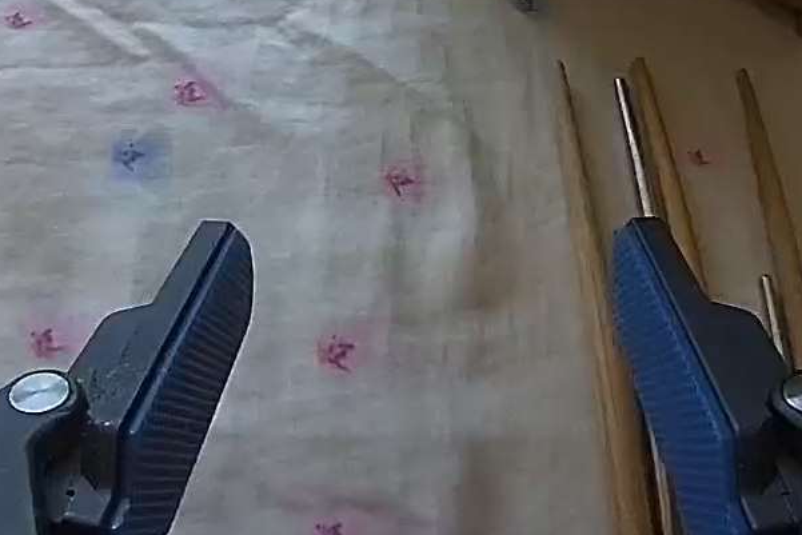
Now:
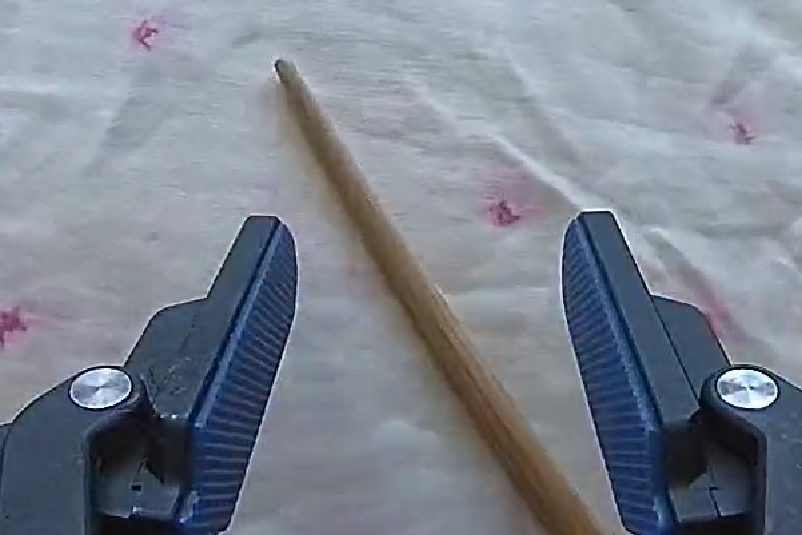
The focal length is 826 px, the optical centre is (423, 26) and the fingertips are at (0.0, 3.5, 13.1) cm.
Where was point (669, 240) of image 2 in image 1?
[155, 32]
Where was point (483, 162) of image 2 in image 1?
out of view
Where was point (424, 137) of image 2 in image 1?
out of view
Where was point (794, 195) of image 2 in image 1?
out of view
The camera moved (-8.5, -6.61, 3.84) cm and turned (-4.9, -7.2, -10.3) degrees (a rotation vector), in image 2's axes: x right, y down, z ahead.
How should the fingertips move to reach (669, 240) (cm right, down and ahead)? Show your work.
In image 1: (155, 32)
Lens distortion: large, but it has little effect on this depth
Without the rotation = (155, 32) rotated by (4.9, 7.2, 10.3) degrees = (274, -75)
Parallax in x = 274 − 669 = -395 px
Pixels from centre = 274 − 423 = -149 px
Depth = (focal length × move right − pixels from centre × move ahead) ÷ parallax = (826 × (-8.5) − (-149) × 3.84) ÷ (-395) = (-7021 − (-572.16)) ÷ (-395) = -6448.84 ÷ (-395) = 16.3 cm
Right of the camera ≈ 5.1 cm
Down from the camera ≈ 4.5 cm
Offset = (right, down, depth) − fingertips = (5.1, 4.5, 16.3) − (0.0, 3.5, 13.1) = (5.1, 1.0, 3.2) cm
Between the fingers? no
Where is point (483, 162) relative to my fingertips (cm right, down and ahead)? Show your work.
In image 1: out of view, so can't triangulate
Depth by eye ≈ 15.5 cm
Right of the camera = (x − centre x) × depth ÷ focal length = (483 − 423) × 15.5 ÷ 826 = 1.1 cm
Down from the camera = (y − centre y) × depth ÷ focal length = (162 − 26) × 15.5 ÷ 826 = 2.6 cm
Offset = (right, down, depth) − fingertips = (1.1, 2.6, 15.5) − (0.0, 3.5, 13.1) = (1.1, -0.9, 2.4) cm
Between the fingers? no
